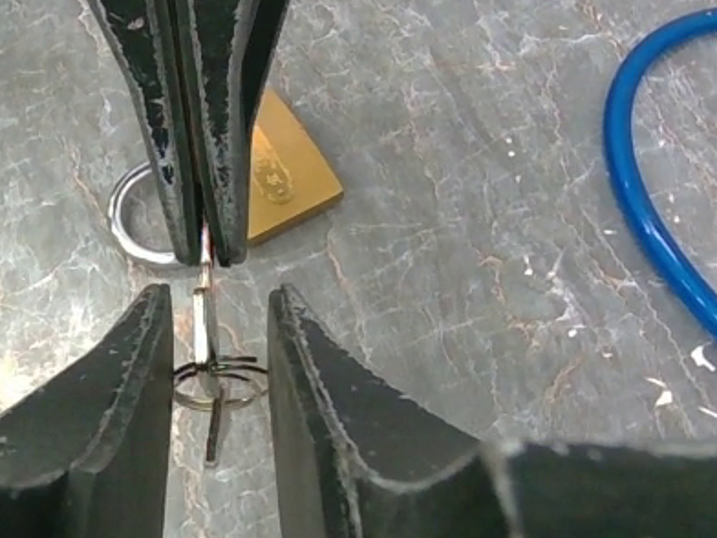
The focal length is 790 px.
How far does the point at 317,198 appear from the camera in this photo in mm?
352

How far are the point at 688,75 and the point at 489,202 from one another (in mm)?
129

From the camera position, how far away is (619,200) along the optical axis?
378mm

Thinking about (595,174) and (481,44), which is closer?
(595,174)

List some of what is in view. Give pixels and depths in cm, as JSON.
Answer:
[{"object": "padlock", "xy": [288, 185], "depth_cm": 35.2}]

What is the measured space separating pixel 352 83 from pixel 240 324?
0.454 ft

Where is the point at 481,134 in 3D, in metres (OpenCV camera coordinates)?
(0.058, -0.065, 0.391)

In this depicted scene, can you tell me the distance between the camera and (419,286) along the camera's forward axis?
355mm

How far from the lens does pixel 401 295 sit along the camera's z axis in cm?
35.3

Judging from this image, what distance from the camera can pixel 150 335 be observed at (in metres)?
0.112

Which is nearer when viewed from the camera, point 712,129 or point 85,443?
point 85,443

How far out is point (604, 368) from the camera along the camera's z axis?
35.0 centimetres

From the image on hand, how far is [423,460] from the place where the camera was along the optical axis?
7.5 centimetres

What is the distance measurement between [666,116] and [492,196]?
0.328 ft

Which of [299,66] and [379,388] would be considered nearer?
[379,388]

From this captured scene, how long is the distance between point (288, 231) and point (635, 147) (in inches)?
6.75

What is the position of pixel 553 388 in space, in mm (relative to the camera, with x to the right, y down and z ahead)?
(77, 48, 344)

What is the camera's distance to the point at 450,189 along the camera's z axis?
377mm
